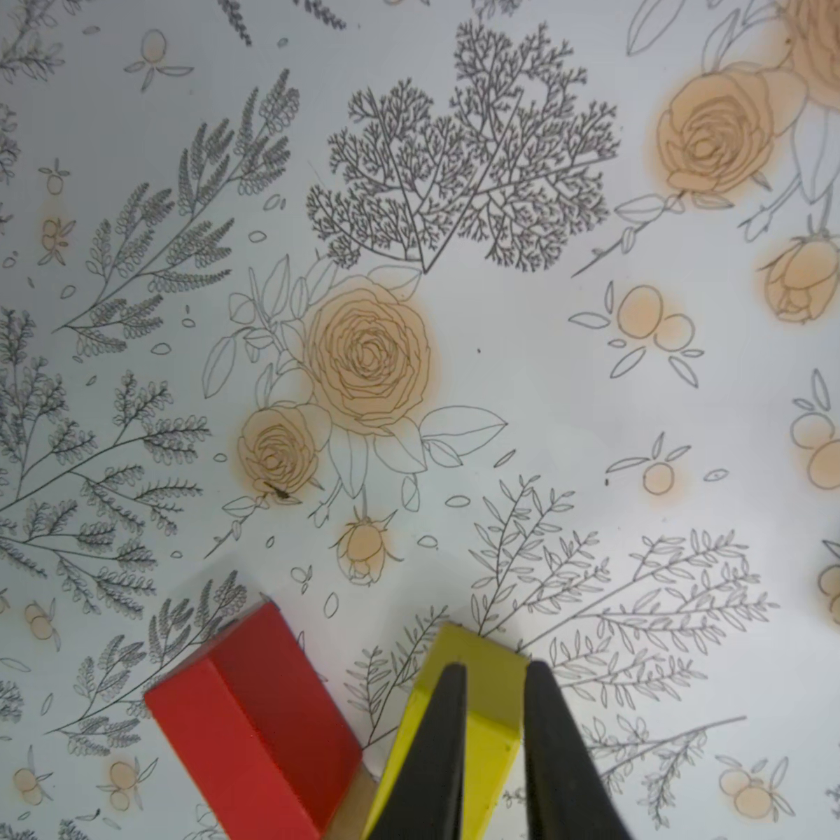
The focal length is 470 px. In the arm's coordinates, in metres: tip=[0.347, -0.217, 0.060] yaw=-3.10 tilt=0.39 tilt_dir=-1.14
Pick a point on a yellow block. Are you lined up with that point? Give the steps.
Yellow block: pixel (491, 719)
Spot straight below the gripper: (512, 580)
Error right in the image ~ -0.003 m
Error up in the image ~ -0.023 m
Image right, in the arm's axes = (cos(yaw), sin(yaw)) = (cos(-3.10), sin(-3.10)) = (-0.999, -0.042)
Image up, in the arm's axes = (-sin(yaw), cos(yaw)) = (0.042, -0.999)
Move = error right * image right + error up * image up = -0.003 * (-0.999, -0.042) + (-0.023) * (0.042, -0.999) = (0.002, 0.023) m
Target = tip + move = (0.347, -0.217) + (0.002, 0.023) = (0.349, -0.194) m
Length of the move = sqrt(0.002**2 + 0.023**2) = 0.023 m
Lined up (within 0.02 m)? 0.023 >= 0.02, so no
